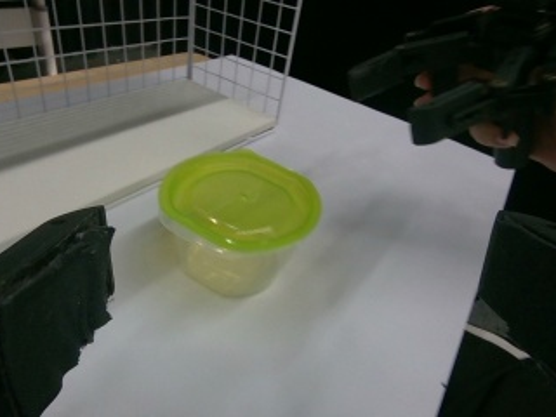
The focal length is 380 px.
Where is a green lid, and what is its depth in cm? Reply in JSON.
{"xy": [237, 198], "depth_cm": 25.2}
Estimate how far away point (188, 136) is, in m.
0.393
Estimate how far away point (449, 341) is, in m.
0.254
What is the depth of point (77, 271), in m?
0.075
